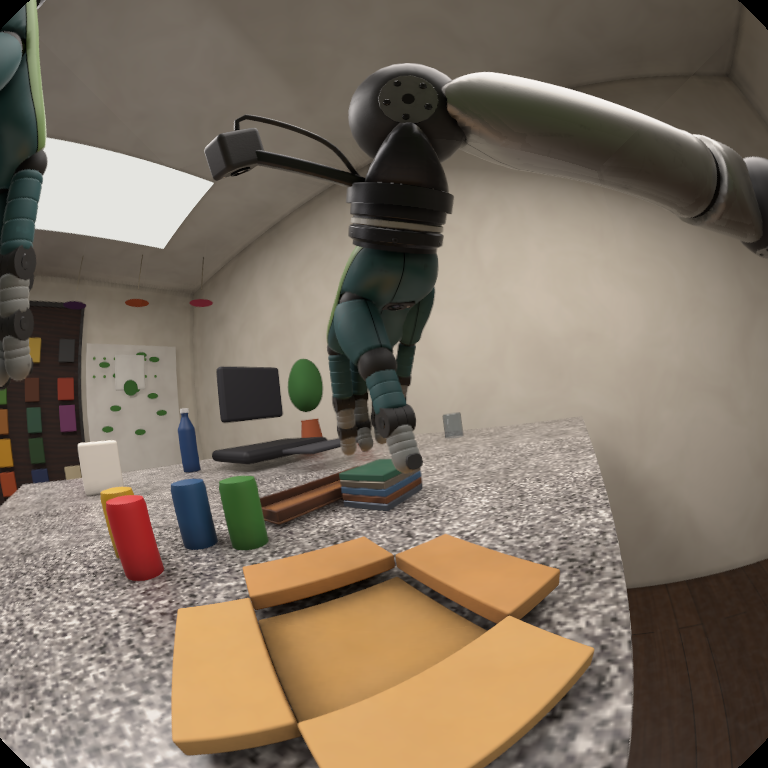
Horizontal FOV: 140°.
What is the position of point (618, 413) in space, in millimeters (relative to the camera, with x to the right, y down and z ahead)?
(1116, 140, 1206)

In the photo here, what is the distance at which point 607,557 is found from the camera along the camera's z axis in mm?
197

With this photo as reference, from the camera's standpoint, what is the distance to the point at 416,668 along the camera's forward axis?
0.425ft

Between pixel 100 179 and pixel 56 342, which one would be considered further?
pixel 56 342

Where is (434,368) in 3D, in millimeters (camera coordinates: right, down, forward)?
(283, -87, 1749)

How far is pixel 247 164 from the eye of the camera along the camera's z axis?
125 mm

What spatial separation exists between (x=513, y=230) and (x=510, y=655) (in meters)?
1.78

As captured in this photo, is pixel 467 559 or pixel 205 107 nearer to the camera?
pixel 467 559

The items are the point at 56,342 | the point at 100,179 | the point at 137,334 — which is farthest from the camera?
the point at 137,334

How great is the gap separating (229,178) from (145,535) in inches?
97.62

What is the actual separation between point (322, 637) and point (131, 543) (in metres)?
0.23

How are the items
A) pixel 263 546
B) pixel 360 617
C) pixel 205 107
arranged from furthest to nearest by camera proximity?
pixel 205 107 → pixel 263 546 → pixel 360 617

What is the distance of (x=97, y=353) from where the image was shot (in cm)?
241.4

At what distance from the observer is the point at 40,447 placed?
169.0 cm

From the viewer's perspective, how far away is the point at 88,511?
1.427 feet

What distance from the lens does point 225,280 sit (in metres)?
3.08

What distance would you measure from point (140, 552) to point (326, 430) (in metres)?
1.99

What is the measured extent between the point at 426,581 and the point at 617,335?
1.51 metres

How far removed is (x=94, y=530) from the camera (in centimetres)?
33.9

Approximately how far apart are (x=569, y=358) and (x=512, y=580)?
56.89 inches

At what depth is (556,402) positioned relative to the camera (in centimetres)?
138.3

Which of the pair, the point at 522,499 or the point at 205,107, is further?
the point at 205,107

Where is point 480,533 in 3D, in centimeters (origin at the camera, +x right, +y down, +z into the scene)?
(11.1, 17.1, 32.2)
